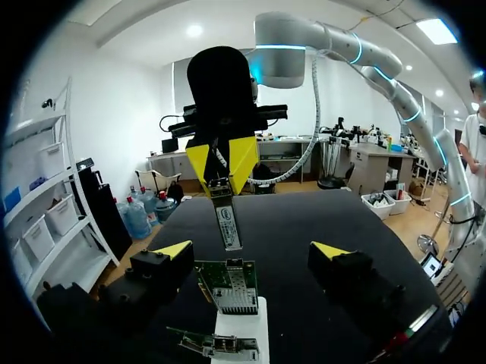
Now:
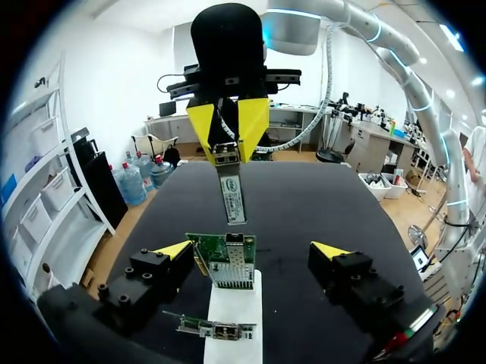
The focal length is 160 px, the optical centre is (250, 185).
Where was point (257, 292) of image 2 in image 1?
[263, 317]
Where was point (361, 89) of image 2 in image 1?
[354, 111]
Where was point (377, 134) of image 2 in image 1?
[375, 153]
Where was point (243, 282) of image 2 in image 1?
[247, 308]
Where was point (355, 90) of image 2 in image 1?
[348, 113]
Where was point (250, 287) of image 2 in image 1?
[255, 312]
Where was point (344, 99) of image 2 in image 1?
[339, 124]
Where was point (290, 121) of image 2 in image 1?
[289, 153]
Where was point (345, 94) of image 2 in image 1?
[340, 119]
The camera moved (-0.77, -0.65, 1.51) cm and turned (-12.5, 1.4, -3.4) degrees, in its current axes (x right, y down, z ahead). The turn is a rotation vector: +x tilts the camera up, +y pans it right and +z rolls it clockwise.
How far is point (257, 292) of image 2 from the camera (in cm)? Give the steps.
Match in image 1: (263, 317)
Lens distortion: too large to triangulate
Estimated depth ≈ 21.3 cm
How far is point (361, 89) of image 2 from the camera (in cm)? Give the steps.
Match in image 1: (354, 111)
Lens distortion: too large to triangulate
Estimated depth ≈ 202.5 cm
